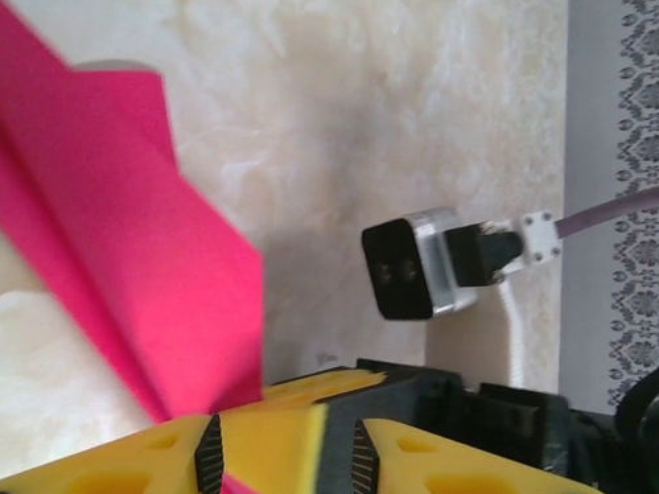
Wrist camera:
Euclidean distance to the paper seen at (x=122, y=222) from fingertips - 87 mm.
